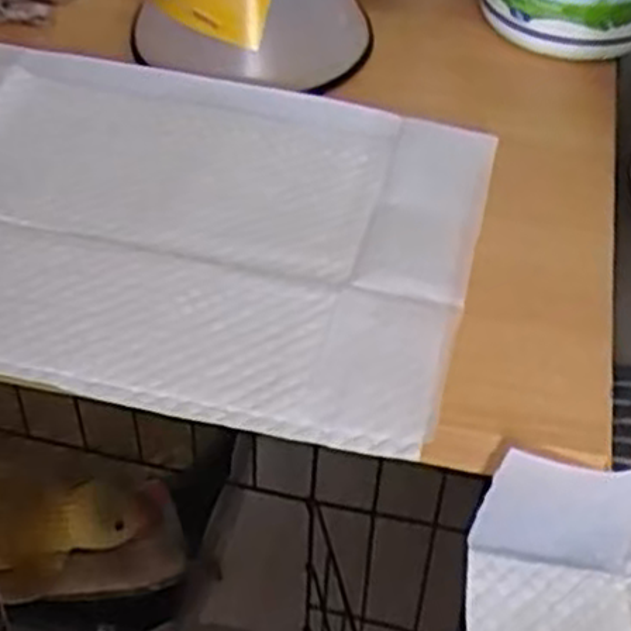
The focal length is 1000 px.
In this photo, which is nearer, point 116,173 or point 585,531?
point 585,531

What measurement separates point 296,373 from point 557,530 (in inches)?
6.16

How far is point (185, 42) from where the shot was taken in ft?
2.237

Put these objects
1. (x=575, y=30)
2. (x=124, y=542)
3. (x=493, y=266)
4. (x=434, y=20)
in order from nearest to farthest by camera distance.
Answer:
(x=493, y=266)
(x=575, y=30)
(x=434, y=20)
(x=124, y=542)

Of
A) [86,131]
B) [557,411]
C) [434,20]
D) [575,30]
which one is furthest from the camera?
[434,20]

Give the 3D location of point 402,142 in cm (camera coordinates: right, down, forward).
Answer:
(5.7, -11.3, 65.3)

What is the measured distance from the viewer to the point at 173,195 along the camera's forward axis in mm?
610

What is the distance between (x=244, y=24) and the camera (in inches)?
26.74

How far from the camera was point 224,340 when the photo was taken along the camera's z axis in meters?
0.525

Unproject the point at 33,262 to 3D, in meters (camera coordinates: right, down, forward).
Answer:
(-0.159, -0.030, 0.565)

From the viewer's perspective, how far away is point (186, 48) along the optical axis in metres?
0.685

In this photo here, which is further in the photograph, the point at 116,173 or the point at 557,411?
the point at 116,173

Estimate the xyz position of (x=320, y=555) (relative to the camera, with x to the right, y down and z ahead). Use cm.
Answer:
(0.3, 16.7, 69.6)

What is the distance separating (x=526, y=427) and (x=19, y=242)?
0.302 metres

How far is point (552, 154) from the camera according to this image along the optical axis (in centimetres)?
66.5

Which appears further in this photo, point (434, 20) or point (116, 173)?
point (434, 20)

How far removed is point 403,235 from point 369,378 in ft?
0.395

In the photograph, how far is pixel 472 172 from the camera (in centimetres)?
63.0

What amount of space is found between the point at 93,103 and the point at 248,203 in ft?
0.481

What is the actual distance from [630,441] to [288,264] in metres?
0.228

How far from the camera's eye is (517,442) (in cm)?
49.5

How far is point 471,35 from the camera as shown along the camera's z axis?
2.579ft

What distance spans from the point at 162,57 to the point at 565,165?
0.934ft
